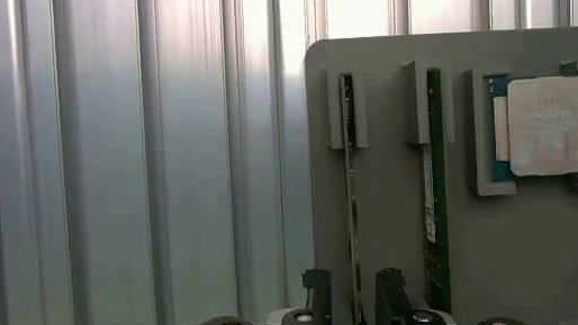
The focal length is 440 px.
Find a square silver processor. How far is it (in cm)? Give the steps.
Location: (553, 129)
Edges: (552, 76), (556, 174)
Apparent size = √((556 − 552)² + (174 − 76)²) = 98 px
Physical size ≈ 4.3 cm
Depth = focal length × physical size ÷ apparent size = 440 × 4.3 ÷ 98 = 19.3 cm
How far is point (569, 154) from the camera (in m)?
0.20
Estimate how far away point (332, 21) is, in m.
0.21
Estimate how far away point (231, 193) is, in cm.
21.2
